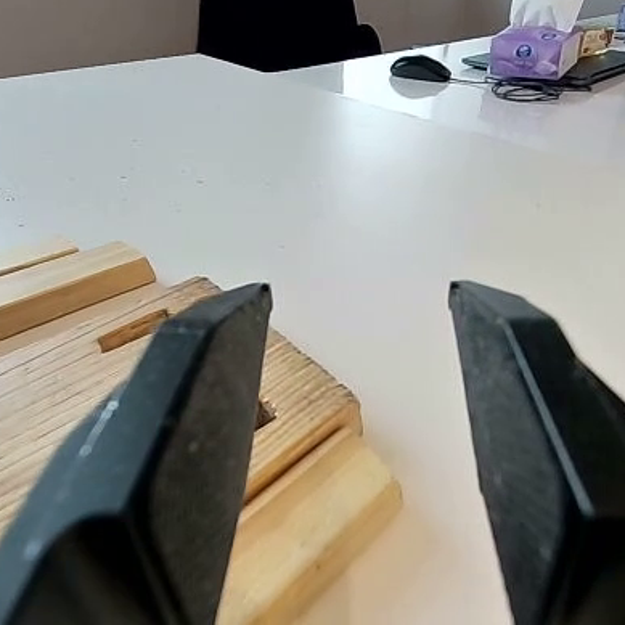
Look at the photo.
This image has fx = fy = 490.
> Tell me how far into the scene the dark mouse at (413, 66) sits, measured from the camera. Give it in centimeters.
79.6 centimeters.
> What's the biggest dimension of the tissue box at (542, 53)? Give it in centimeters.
13.7 centimeters.
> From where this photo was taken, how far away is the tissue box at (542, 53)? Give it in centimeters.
74.5 centimeters.
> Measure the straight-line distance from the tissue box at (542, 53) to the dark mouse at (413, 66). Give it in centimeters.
19.9 centimeters.
